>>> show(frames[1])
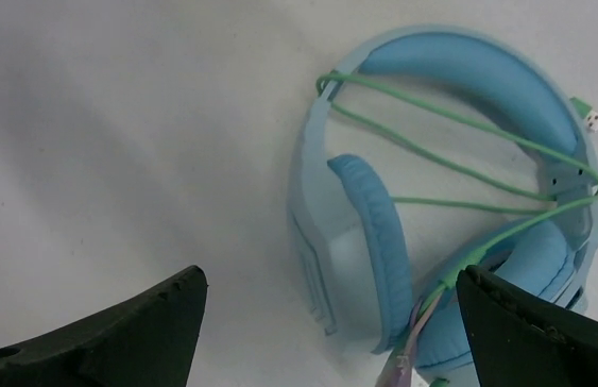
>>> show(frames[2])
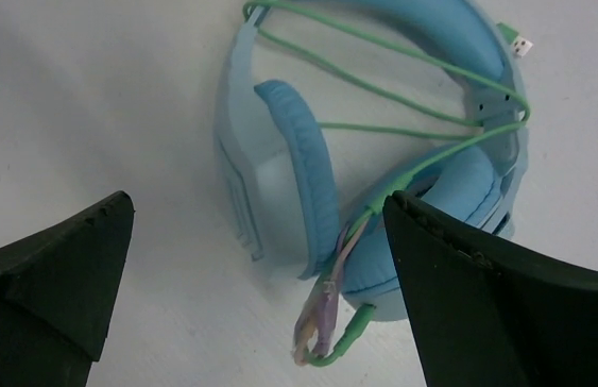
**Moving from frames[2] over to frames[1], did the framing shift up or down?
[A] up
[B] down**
A

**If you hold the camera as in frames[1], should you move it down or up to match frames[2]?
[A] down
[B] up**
A

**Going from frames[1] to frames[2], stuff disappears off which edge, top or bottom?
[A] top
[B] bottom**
A

